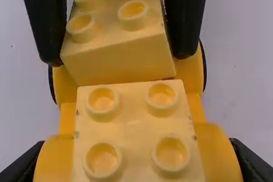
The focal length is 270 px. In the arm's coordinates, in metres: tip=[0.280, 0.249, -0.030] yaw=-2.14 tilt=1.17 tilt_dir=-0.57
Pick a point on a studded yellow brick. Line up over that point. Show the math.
Studded yellow brick: pixel (121, 45)
Spot straight below the gripper: (137, 155)
Error right in the image: about -0.005 m
Error up in the image: about 0.023 m
Image right, in the arm's axes = (cos(yaw), sin(yaw)) = (cos(-2.14), sin(-2.14)) = (-0.539, -0.842)
Image up, in the arm's axes = (-sin(yaw), cos(yaw)) = (0.842, -0.539)
Move = error right * image right + error up * image up = -0.005 * (-0.539, -0.842) + 0.023 * (0.842, -0.539) = (0.022, -0.008) m
Target = tip + move = (0.280, 0.249) + (0.022, -0.008) = (0.302, 0.241) m
Length of the move = sqrt(0.022^2 + (-0.008)^2) = 0.023 m
Lined up before moving (within 0.02 m)? 0.023 >= 0.02, so no
